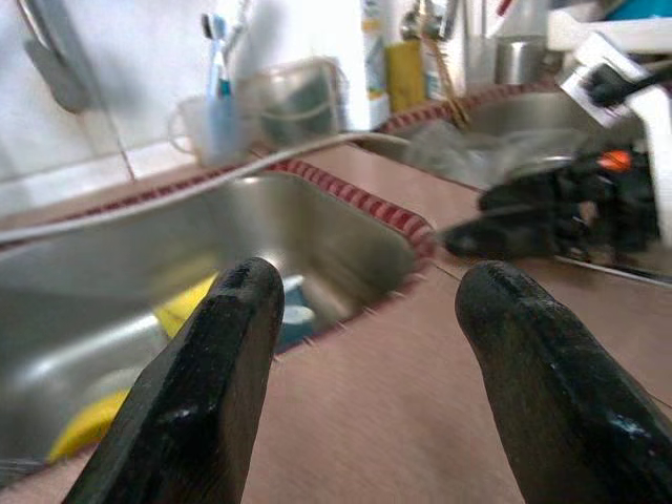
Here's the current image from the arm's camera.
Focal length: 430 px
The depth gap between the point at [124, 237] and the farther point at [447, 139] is 5.6 inches.
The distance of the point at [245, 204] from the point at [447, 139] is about 11.8 inches.
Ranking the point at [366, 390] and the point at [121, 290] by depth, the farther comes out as the point at [121, 290].
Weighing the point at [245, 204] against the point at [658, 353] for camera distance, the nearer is the point at [658, 353].
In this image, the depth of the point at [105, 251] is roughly 17.8 inches.
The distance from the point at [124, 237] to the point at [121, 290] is 2.5 inches.
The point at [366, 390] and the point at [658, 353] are 5.0 inches apart.
